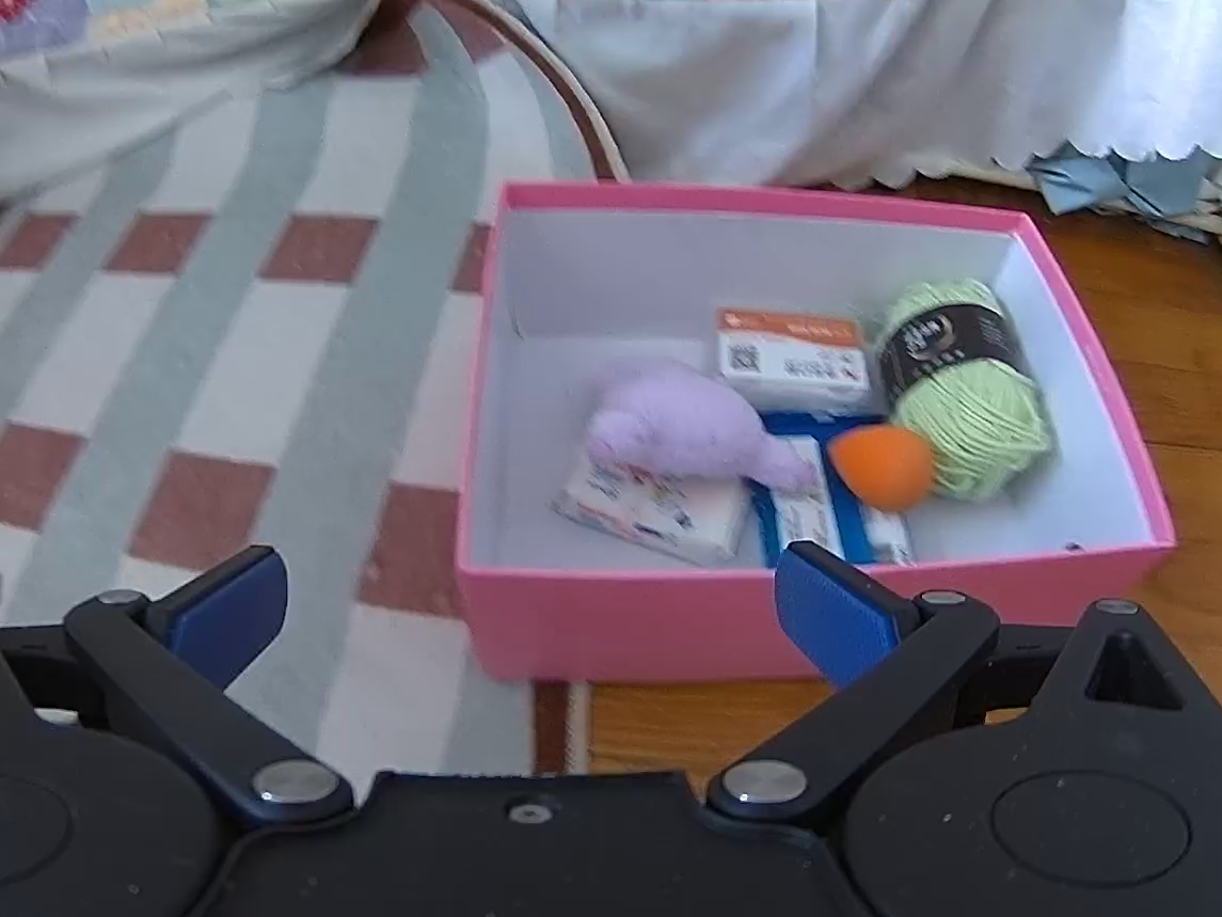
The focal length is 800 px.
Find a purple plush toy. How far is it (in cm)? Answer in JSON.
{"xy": [665, 419], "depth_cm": 33.1}
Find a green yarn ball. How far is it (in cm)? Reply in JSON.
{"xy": [979, 413], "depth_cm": 32.7}
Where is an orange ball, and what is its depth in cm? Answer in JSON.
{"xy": [885, 462], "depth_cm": 33.6}
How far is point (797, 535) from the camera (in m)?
0.341
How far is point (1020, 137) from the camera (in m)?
0.472
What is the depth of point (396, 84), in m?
0.584
